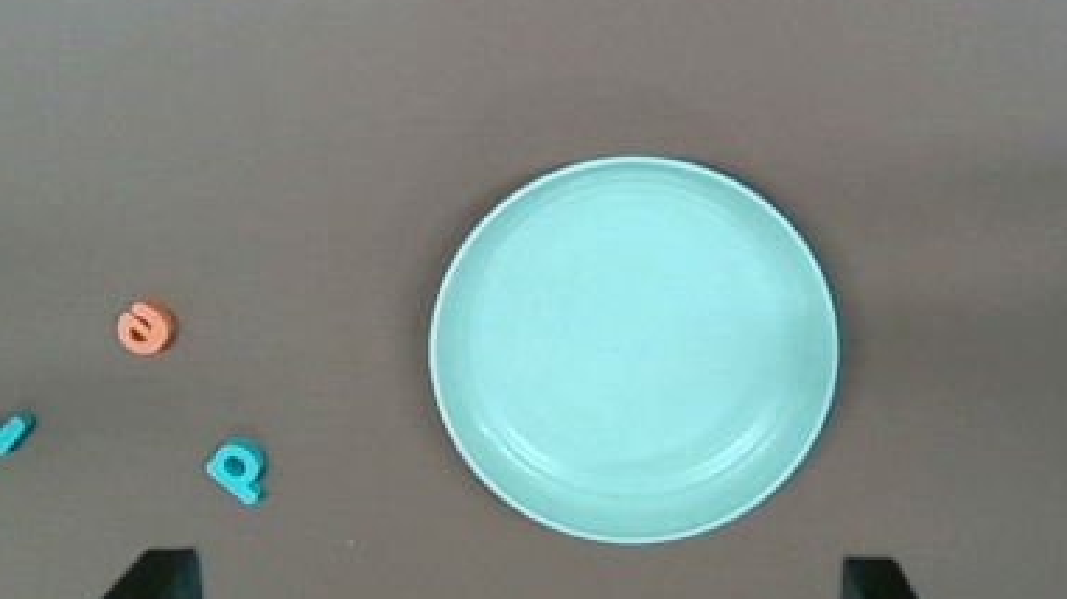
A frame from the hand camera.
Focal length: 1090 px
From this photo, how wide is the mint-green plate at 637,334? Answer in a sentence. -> In reality, the mint-green plate at 637,334 is 0.198 metres wide.
